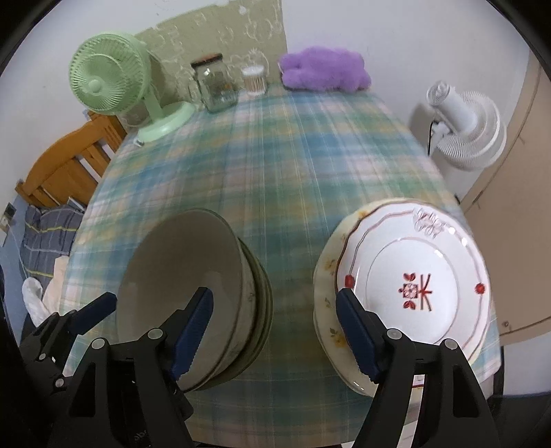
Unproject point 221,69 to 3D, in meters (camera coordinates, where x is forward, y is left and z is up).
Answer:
(0.338, 0.109, 0.353)

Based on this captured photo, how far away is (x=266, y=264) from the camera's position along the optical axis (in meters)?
0.229

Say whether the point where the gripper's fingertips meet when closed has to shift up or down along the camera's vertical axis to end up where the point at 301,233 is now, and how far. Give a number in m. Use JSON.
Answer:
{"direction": "up", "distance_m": 0.039}

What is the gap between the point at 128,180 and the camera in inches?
13.72

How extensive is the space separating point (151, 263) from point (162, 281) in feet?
0.048

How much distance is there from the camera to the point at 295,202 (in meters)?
0.265

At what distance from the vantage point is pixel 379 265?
0.183 meters

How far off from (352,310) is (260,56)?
59.3 cm

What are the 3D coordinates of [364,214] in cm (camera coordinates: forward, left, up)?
(19.6, -9.0, 2.1)

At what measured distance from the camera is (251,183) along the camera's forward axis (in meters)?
0.290

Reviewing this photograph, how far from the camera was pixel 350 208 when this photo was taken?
251 mm

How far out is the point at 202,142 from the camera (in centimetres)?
36.3

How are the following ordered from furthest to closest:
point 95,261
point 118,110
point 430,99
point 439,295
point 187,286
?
1. point 430,99
2. point 118,110
3. point 95,261
4. point 439,295
5. point 187,286

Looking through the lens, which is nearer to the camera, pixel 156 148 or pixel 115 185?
pixel 115 185

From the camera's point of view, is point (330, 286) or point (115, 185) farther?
point (115, 185)

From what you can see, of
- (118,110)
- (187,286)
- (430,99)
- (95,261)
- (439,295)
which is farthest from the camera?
(430,99)

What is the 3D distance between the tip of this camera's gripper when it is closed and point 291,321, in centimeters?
8.4

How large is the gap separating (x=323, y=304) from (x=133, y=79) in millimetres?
470

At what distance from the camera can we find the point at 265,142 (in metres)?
0.335

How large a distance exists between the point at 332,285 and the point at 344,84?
1.581 feet

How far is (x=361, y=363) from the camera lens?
71mm

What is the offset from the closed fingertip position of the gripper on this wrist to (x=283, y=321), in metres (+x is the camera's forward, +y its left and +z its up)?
(0.068, -0.009, -0.047)

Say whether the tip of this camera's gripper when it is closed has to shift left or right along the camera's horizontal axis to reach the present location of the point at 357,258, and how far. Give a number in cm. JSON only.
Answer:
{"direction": "right", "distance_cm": 7.1}

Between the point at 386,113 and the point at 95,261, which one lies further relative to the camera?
the point at 386,113

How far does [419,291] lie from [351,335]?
0.134 m

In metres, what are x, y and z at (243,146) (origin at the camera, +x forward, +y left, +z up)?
(0.335, 0.051, 0.151)

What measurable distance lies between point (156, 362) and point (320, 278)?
5.69 inches
